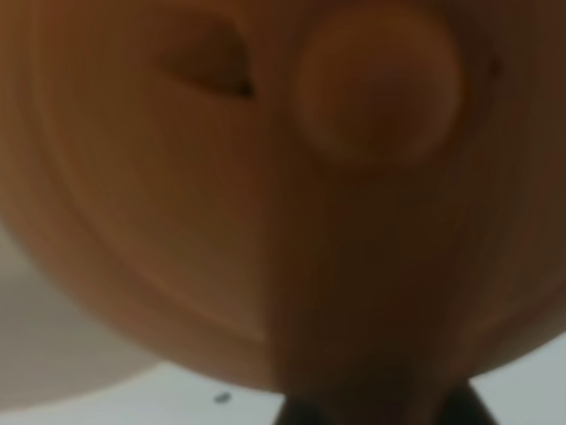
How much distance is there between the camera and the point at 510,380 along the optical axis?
1.104 ft

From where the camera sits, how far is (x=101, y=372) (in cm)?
23.4

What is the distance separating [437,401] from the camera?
4.25 inches

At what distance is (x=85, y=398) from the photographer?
252mm

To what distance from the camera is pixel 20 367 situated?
0.223 m

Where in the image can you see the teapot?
(339, 65)

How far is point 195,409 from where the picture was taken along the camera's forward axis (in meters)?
0.276
